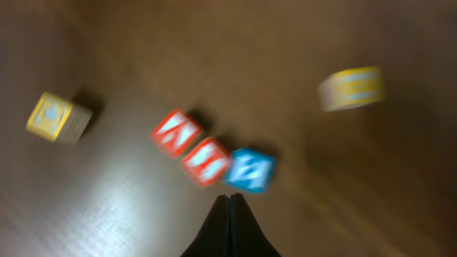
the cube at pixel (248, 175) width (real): 3 centimeters
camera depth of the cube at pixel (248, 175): 18 centimeters
